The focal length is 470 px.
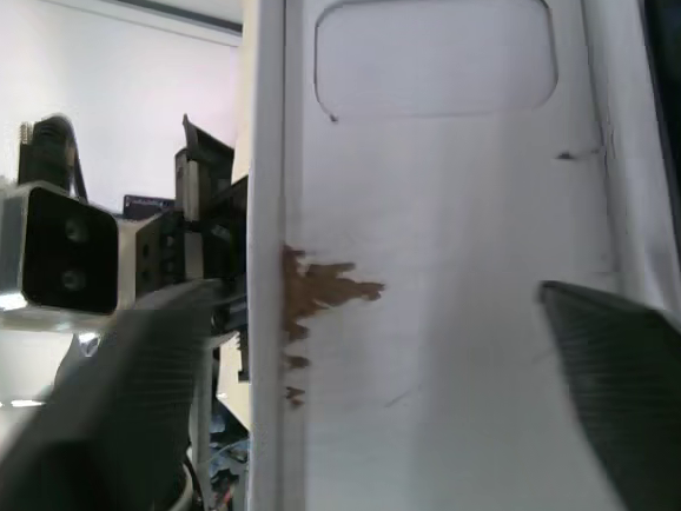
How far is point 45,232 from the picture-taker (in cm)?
15.2

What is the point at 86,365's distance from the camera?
0.064 meters

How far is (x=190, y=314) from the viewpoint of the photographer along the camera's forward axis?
0.279 ft

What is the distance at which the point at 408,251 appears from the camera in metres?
0.129

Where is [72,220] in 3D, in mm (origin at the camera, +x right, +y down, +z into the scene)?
(-96, -12, 164)

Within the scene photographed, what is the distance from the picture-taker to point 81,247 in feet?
0.547

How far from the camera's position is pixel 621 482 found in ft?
0.256

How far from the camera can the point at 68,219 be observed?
163 mm

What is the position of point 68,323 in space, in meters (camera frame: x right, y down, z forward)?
(-0.098, 0.025, 0.166)

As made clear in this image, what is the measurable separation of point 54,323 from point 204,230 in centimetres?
6.3

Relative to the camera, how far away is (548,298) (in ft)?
0.327

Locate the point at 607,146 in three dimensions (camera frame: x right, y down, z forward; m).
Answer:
(0.071, -0.029, 0.123)

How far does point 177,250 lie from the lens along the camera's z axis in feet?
0.592
